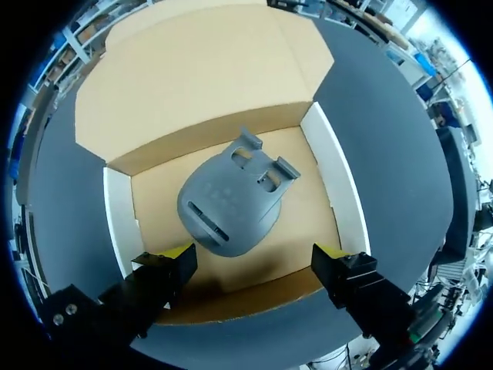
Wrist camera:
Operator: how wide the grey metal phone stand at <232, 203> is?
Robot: 88 mm
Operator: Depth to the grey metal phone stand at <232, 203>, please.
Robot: 144 mm
